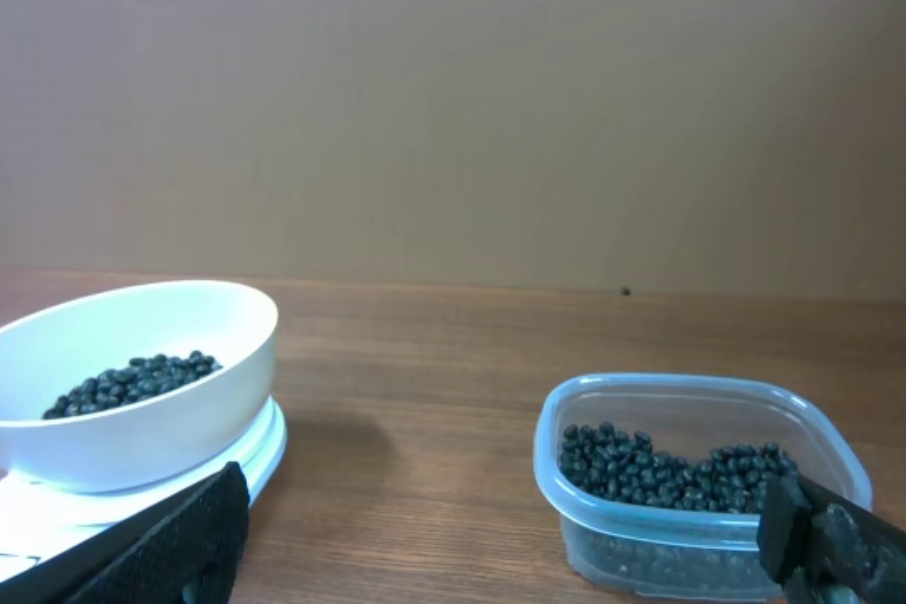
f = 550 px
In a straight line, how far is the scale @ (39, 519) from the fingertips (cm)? ~33.1 centimetres.
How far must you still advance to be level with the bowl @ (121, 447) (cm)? ~13.9 centimetres.
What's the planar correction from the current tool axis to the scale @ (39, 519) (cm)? Left 25.6 centimetres, down 15.6 centimetres.
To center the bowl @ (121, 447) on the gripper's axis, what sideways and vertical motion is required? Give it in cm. Left 19.4 centimetres, down 10.5 centimetres.
